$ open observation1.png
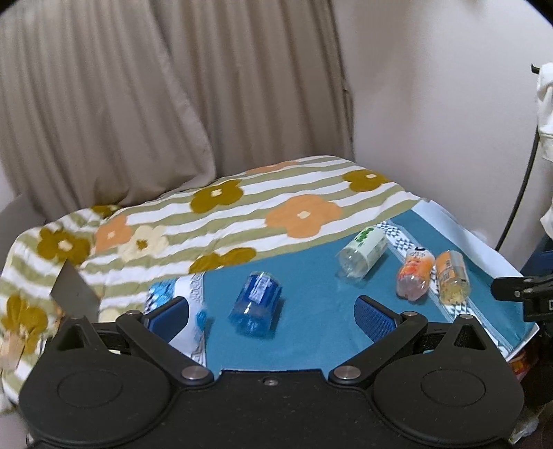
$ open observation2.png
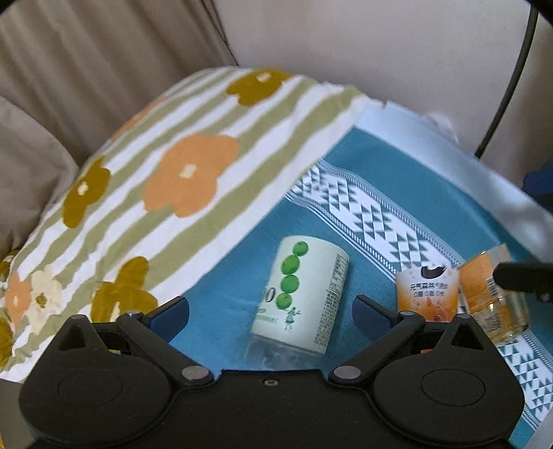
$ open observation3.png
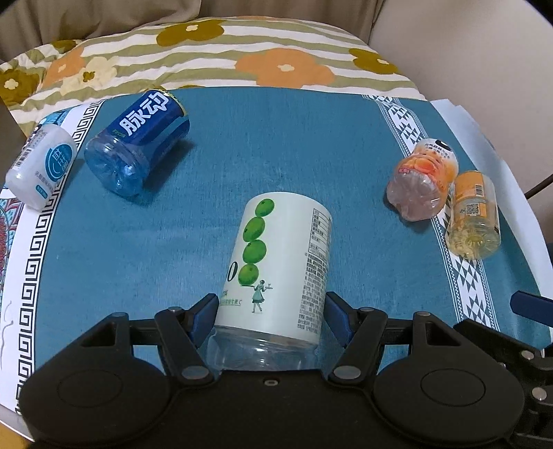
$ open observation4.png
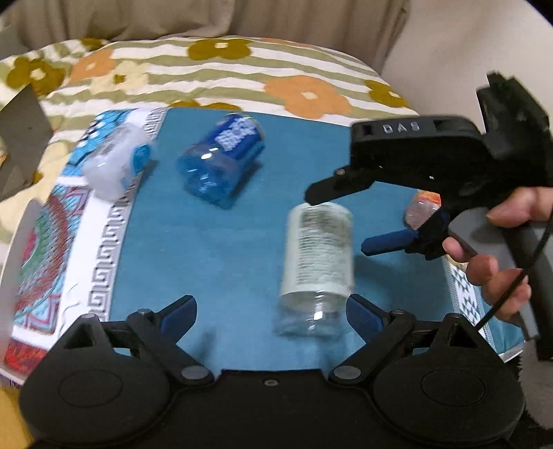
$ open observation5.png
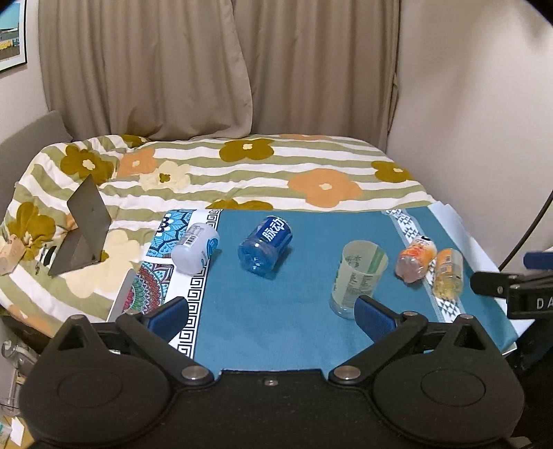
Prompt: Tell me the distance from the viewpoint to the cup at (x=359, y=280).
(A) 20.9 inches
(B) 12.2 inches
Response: B

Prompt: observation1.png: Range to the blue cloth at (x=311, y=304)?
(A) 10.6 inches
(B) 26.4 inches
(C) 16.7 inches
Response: C

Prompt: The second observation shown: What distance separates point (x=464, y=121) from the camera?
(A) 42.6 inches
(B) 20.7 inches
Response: B

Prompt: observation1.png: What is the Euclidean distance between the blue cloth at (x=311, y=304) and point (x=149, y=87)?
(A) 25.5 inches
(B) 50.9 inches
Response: B

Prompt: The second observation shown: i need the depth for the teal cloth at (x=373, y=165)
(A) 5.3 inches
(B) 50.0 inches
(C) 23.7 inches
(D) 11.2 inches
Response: D

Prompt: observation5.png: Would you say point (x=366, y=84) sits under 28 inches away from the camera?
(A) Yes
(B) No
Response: B

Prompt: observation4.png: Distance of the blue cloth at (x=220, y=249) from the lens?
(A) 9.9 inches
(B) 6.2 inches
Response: A

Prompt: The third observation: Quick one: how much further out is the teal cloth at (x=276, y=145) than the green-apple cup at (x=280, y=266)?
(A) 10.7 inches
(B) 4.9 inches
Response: B

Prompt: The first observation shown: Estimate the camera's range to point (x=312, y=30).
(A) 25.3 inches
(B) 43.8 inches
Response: B

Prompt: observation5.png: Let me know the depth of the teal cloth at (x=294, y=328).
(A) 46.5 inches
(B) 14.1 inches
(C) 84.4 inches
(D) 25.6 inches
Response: B

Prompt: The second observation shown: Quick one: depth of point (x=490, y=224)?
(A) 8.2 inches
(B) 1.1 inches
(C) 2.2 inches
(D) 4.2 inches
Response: A

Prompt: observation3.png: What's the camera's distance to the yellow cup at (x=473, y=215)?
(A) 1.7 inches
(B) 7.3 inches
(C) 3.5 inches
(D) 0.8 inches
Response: B

